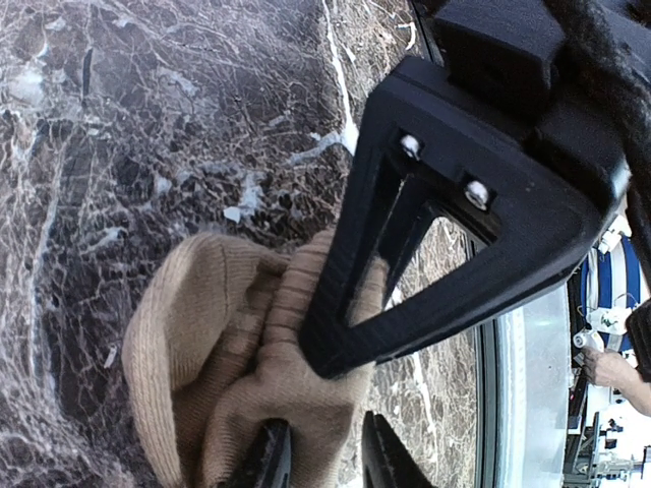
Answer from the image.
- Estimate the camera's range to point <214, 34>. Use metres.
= 0.113
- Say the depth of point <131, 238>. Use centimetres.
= 8.5
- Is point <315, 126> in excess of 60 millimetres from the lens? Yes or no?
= Yes
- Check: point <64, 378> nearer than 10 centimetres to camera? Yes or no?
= Yes
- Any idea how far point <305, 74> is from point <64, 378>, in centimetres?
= 14.6
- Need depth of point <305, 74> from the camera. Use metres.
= 0.144
